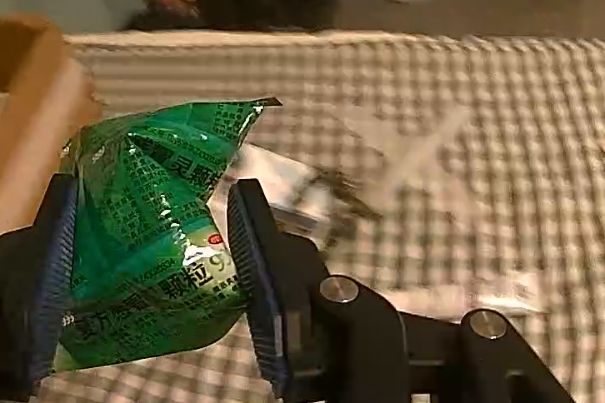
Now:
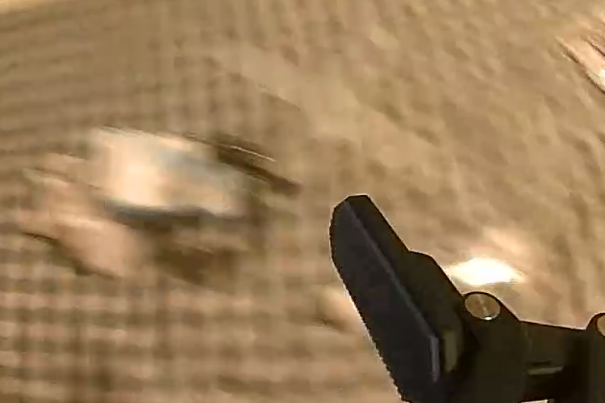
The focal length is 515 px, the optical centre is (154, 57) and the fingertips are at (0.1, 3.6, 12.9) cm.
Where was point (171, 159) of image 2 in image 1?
[289, 175]
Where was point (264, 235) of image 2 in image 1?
[352, 247]
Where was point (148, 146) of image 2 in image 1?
[275, 162]
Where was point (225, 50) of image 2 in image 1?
[336, 106]
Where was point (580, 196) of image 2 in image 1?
[590, 261]
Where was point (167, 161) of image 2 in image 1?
[287, 176]
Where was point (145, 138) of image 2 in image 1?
[273, 156]
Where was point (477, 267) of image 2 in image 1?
[499, 298]
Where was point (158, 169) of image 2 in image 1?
[280, 180]
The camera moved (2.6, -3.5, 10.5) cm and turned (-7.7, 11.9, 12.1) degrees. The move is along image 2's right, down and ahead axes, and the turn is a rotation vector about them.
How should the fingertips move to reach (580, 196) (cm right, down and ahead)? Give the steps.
In image 1: (590, 261)
Lens distortion: too large to triangulate
Estimated depth ~ 20.9 cm
Right of the camera ~ 24.2 cm
Down from the camera ~ 7.9 cm
From the fingertips = (right, down, depth) - fingertips = (24.2, 7.9, 20.9) - (0.1, 3.6, 12.9) = (24.1, 4.3, 8.0) cm
Would the fingertips close on that exact spot? no
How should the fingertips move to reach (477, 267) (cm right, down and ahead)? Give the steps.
In image 1: (499, 298)
Lens distortion: noticeable, but triangulation still works here
Corrected for the turn = (499, 298) rotated by (7.7, -11.9, -12.1) degrees = (380, 143)
Shift in y = 143 - 267 = -124 px
Pixels from centre = 143 - 57 = 86 px
Depth = (focal length * move down - pixels from centre * move ahead) / shift = (515 * (-3.5) - 86 * 10.5) / (-124) = (-1802.5 - 903) / (-124) = -2705.5 / (-124) = 21.8 cm
Right of the camera ~ 17.3 cm
Down from the camera ~ 11.2 cm
From the fingertips = (right, down, depth) - fingertips = (17.3, 11.2, 21.8) - (0.1, 3.6, 12.9) = (17.2, 7.6, 8.9) cm
Would the fingertips close on that exact spot? no
